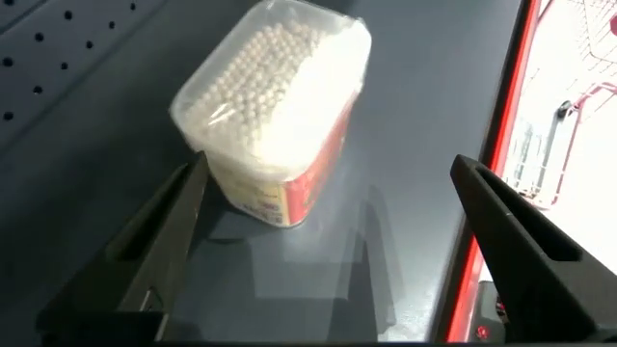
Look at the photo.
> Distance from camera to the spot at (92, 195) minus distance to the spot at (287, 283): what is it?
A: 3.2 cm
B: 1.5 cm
A
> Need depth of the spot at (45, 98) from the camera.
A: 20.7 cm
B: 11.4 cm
A
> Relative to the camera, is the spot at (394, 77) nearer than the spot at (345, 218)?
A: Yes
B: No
B
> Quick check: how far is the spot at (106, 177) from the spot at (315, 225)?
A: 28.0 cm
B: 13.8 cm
B
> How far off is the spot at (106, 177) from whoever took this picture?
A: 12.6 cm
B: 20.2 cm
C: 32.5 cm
B
